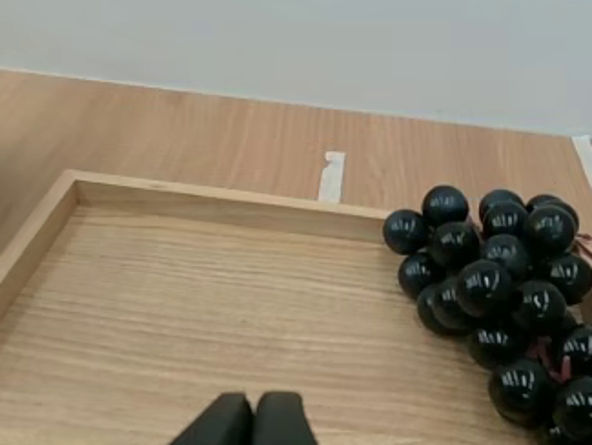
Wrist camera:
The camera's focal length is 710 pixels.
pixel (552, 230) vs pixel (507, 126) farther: pixel (507, 126)
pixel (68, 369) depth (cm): 27.4
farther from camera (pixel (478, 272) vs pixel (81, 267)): pixel (81, 267)
